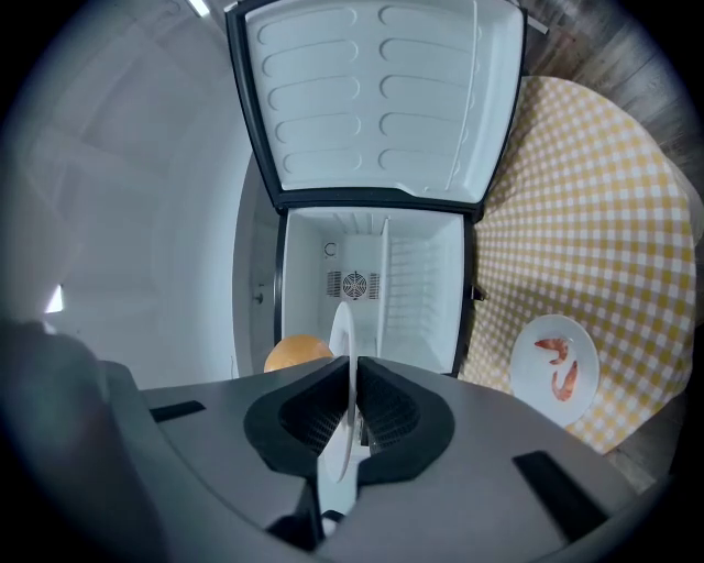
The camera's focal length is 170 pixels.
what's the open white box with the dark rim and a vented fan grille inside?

a portable cooler

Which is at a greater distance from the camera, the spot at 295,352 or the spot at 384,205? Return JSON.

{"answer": "spot at 384,205"}

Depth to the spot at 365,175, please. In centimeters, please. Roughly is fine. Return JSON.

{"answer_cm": 28}

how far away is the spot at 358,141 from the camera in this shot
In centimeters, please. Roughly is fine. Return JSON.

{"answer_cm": 23}

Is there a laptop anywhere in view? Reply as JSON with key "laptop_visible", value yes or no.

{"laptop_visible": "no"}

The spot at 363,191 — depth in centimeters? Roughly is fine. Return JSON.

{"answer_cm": 30}

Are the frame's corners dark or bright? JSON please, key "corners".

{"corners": "dark"}

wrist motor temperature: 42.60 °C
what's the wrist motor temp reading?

The wrist motor temperature reads 42.60 °C.

